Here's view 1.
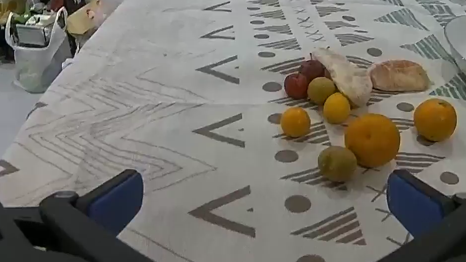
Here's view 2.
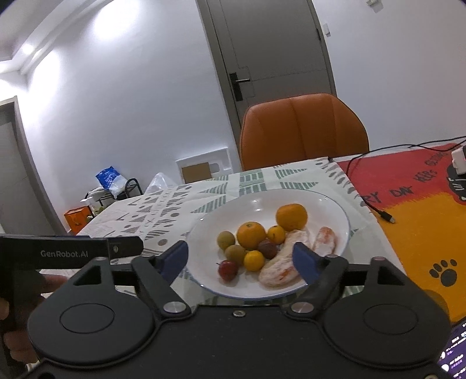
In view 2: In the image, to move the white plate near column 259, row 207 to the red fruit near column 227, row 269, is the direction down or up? down
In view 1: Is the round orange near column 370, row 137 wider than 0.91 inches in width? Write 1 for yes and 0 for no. 1
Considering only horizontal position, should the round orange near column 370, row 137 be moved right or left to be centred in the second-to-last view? left
